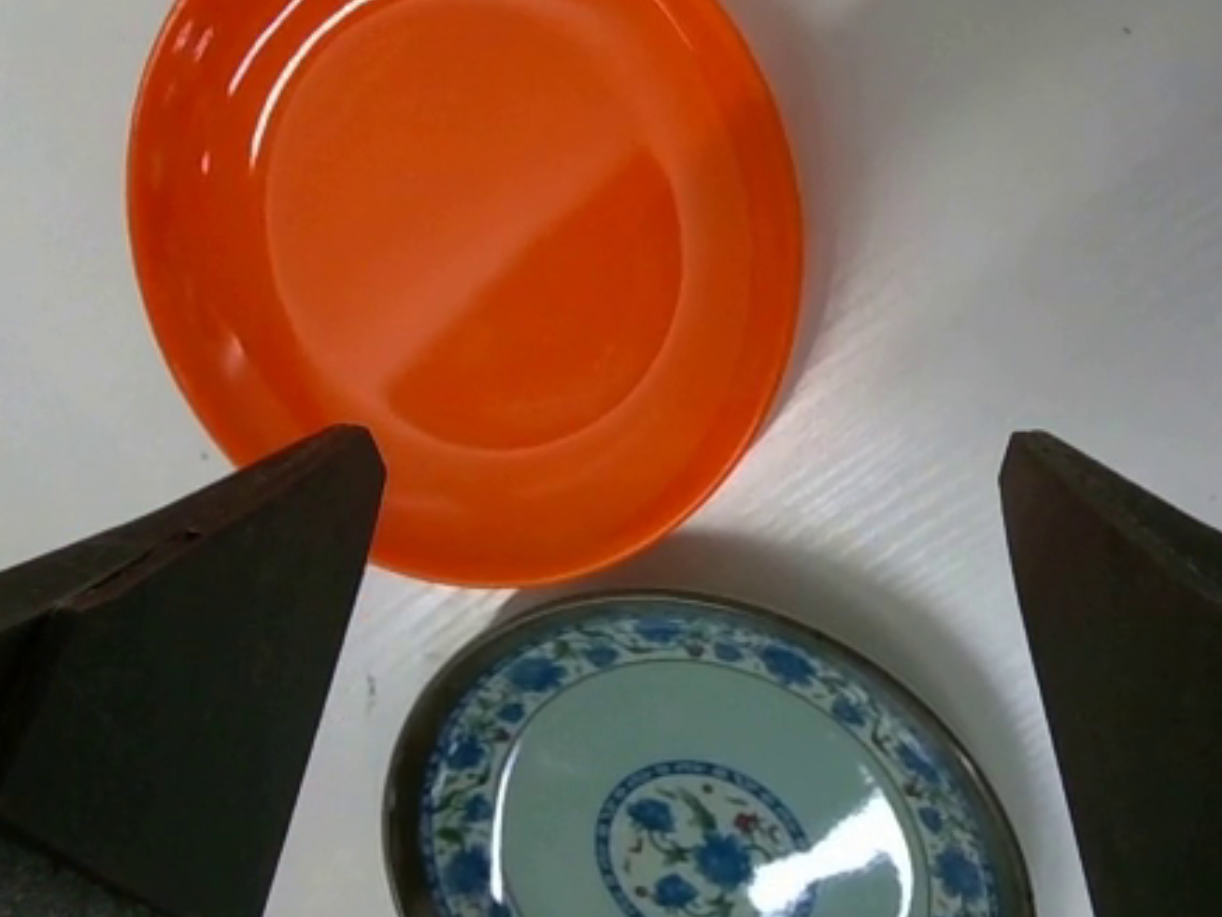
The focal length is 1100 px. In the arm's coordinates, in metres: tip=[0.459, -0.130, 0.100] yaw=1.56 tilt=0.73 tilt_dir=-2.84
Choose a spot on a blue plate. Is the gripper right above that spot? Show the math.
Blue plate: at (704, 831)
Where the gripper would land: (791, 354)
Error right in the picture ≈ -0.022 m
Error up in the picture ≈ -0.118 m
Picture right, in the arm's axes = (cos(yaw), sin(yaw)) = (cos(1.56), sin(1.56)) = (0.011, 1.000)
Picture up, in the arm's axes = (-sin(yaw), cos(yaw)) = (-1.000, 0.011)
Move = error right × picture right + error up × picture up = -0.022 × (0.011, 1.000) + (-0.118) × (-1.000, 0.011) = (0.118, -0.023) m
Target = tip + move = (0.459, -0.130) + (0.118, -0.023) = (0.577, -0.153) m
Length of the move = √(0.118² + (-0.023)²) = 0.120 m
Lined up (within 0.02 m)? 0.120 ≥ 0.02, so no
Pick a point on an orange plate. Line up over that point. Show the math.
Orange plate: at (466, 200)
Where the gripper would land: (791, 354)
Error right in the picture ≈ -0.071 m
Error up in the picture ≈ 0.027 m
Picture right, in the arm's axes = (cos(yaw), sin(yaw)) = (cos(1.56), sin(1.56)) = (0.011, 1.000)
Picture up, in the arm's axes = (-sin(yaw), cos(yaw)) = (-1.000, 0.011)
Move = error right × picture right + error up × picture up = -0.071 × (0.011, 1.000) + 0.027 × (-1.000, 0.011) = (-0.028, -0.071) m
Target = tip + move = (0.459, -0.130) + (-0.028, -0.071) = (0.431, -0.201) m
Length of the move = √((-0.028)² + (-0.071)²) = 0.076 m
Lined up already (within 0.02 m)? 0.076 ≥ 0.02, so no
